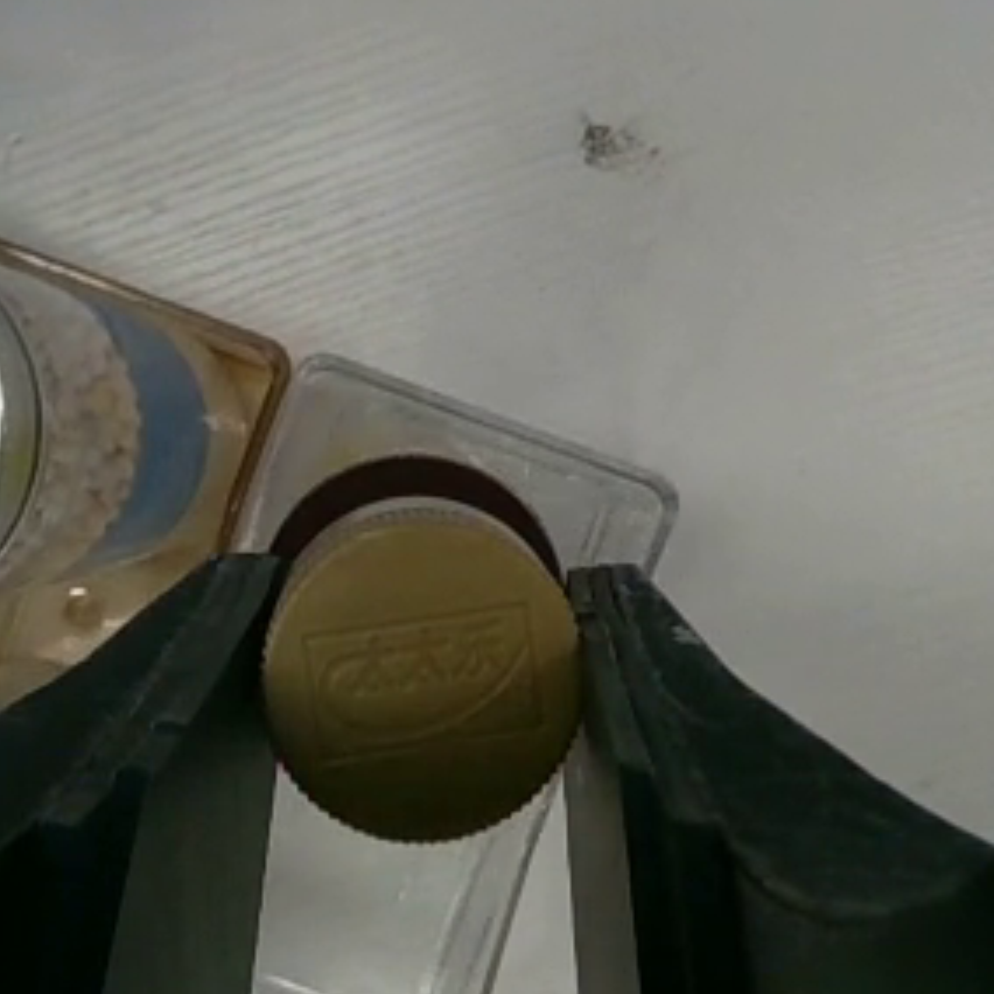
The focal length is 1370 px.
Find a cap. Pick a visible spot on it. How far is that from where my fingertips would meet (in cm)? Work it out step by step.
Where the fingertips would meet: pixel (418, 591), depth ≈ 14.9 cm
Cap: pixel (425, 701), depth ≈ 11.7 cm
Ahead = object depth - fingertip depth = 11.7 - 14.9 = -3.2 cm
Right of the fingertips ≈ 0.2 cm
Down from the fingertips ≈ 0.6 cm
Total distance = sqrt(ahead^2 + right^2 + down^2) = sqrt((-3.2)^2 + 0.2^2 + 0.6^2) = 3.3 cm
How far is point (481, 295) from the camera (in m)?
0.332
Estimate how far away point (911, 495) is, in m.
0.326
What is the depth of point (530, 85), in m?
0.331
